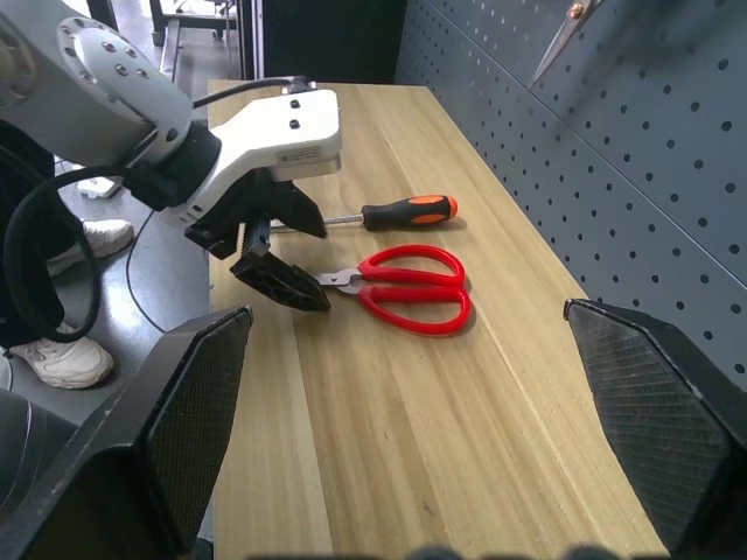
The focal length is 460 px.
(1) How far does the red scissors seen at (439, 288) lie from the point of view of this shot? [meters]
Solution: 0.344 meters
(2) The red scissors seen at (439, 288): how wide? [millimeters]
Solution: 93 millimeters
